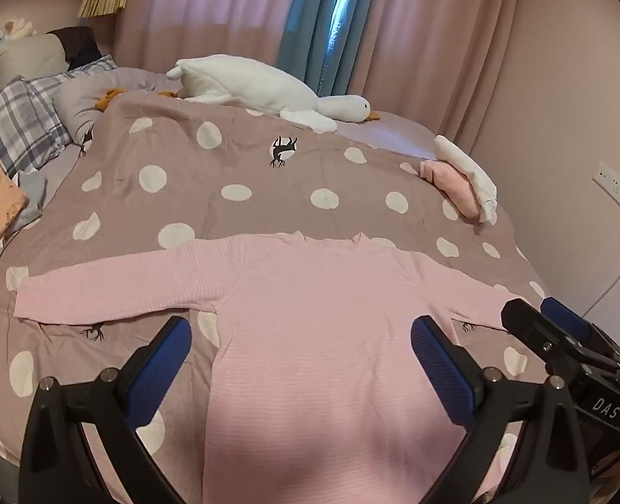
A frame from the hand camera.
Any polka-dot bedspread in view? Return a boolean.
True
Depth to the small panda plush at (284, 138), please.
I can't find the small panda plush in this picture.
How far into the scene is point (400, 297), counting from the camera?
The camera's distance to point (400, 297) comes out to 428 mm.
Point to a white goose plush.
(270, 90)
